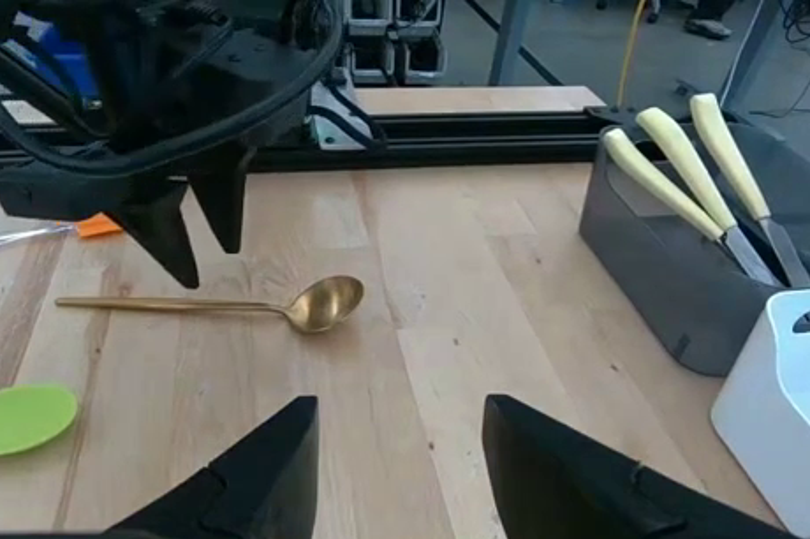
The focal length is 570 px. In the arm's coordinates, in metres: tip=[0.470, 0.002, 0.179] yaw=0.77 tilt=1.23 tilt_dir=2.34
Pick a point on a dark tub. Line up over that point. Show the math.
Dark tub: pixel (668, 265)
Where the gripper would land: below the picture
Gap right in the picture ≈ 0.195 m
Gap up in the picture ≈ 0.228 m
Picture right, in the arm's axes = (cos(yaw), sin(yaw)) = (cos(0.77), sin(0.77)) = (0.718, 0.696)
Picture up, in the arm's axes = (-sin(yaw), cos(yaw)) = (-0.696, 0.718)
Move = gap right × picture right + gap up × picture up = 0.195 × (0.718, 0.696) + 0.228 × (-0.696, 0.718) = (-0.019, 0.299) m
Goal = tip + move = (0.470, 0.002) + (-0.019, 0.299) = (0.451, 0.301) m
Distance to move = √((-0.019)² + 0.299²) = 0.300 m
Already lined up (within 0.02 m)? 0.300 ≥ 0.02, so no
